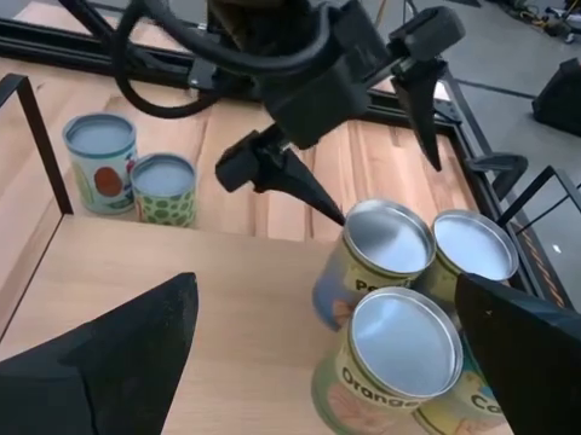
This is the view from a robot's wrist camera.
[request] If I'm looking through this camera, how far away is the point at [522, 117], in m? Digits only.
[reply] 2.643
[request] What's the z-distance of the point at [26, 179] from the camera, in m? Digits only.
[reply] 0.427
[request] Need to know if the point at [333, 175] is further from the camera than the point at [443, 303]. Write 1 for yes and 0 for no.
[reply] 1
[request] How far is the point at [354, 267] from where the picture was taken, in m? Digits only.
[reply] 0.276
